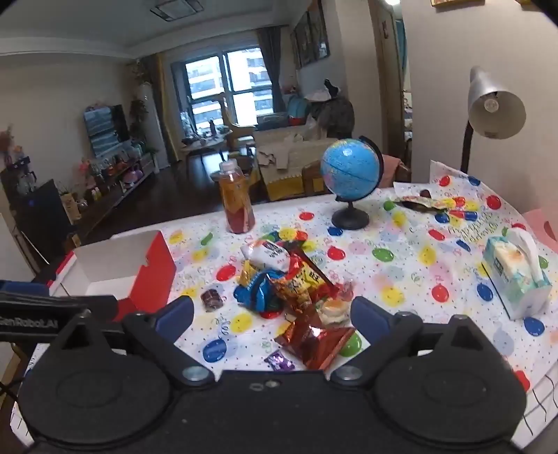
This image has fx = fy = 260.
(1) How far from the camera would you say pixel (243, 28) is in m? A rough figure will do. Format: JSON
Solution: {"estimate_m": 3.5}
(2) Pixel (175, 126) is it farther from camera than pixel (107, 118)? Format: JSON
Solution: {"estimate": true}
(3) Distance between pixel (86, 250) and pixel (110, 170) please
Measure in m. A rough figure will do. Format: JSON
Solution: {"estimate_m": 3.3}
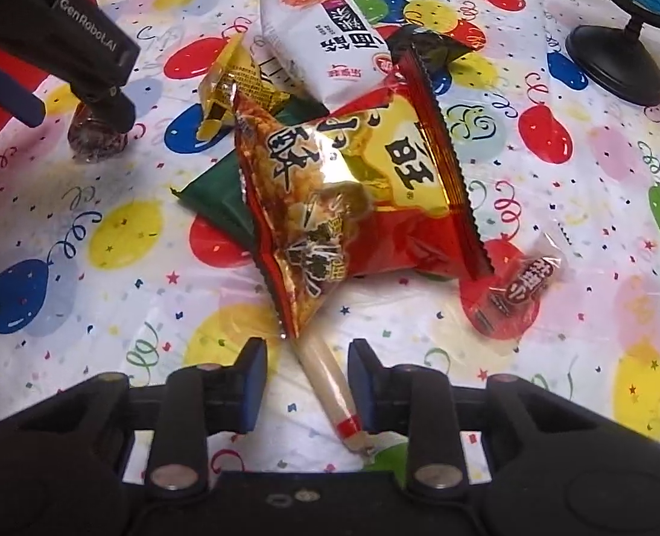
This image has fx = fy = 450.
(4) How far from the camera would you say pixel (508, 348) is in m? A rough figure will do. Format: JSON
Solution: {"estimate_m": 0.2}
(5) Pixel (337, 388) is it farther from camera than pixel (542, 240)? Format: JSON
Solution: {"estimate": false}
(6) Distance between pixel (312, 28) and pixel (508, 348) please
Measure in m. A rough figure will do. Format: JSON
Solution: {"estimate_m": 0.2}
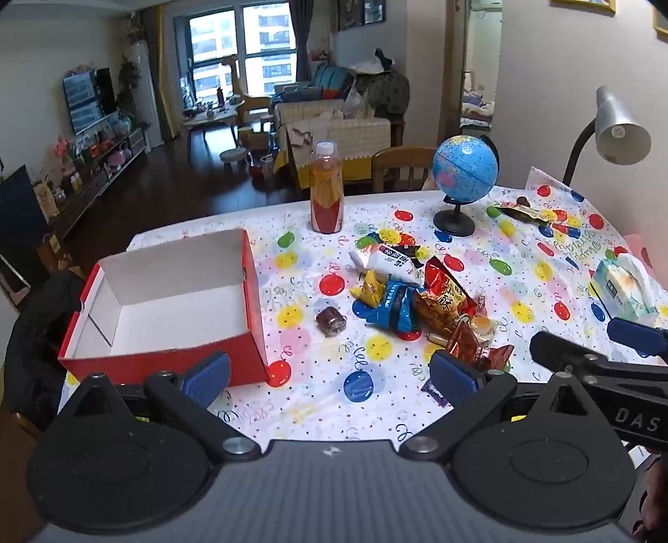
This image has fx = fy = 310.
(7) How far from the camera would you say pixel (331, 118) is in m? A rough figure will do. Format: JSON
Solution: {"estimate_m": 2.1}
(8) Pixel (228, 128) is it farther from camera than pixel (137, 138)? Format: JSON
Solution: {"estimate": true}
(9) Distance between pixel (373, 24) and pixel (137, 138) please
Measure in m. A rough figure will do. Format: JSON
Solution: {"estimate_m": 3.3}
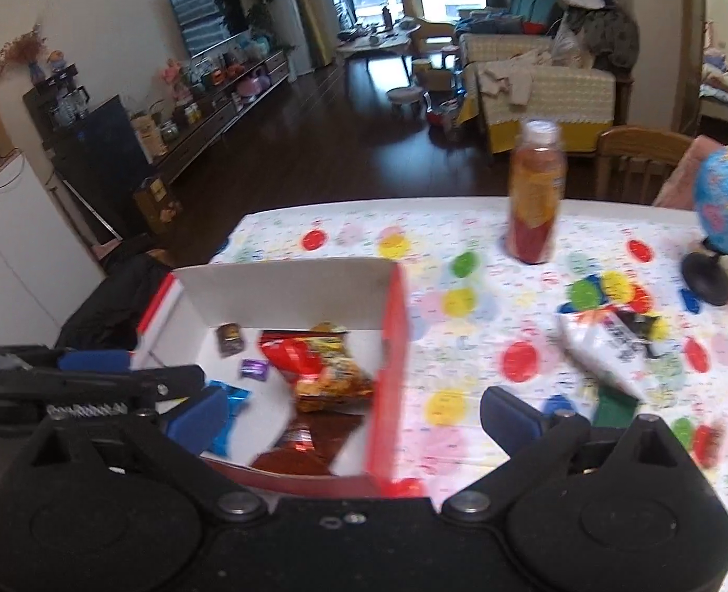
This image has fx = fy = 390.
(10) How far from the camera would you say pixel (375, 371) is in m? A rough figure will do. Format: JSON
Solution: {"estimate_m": 0.4}
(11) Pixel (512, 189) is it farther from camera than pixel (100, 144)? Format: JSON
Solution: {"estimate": false}
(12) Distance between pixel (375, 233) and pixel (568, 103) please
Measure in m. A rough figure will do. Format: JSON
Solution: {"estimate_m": 1.6}
